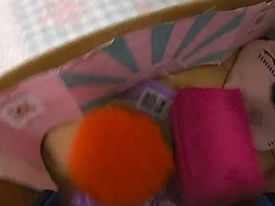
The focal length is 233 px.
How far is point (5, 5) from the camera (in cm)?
19.7
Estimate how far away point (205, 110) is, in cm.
17.6
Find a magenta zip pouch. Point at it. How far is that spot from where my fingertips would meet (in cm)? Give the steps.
Where the fingertips would meet: pixel (159, 195), depth ≈ 13.1 cm
Magenta zip pouch: pixel (215, 145), depth ≈ 16.8 cm
Ahead = object depth − fingertip depth = 16.8 − 13.1 = 3.7 cm
Right of the fingertips ≈ 4.1 cm
Down from the fingertips ≈ -2.7 cm
Straight-line distance = √(ahead² + right² + down²) = √(3.7² + 4.1² + (-2.7)²) = 6.1 cm
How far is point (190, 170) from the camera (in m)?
0.16
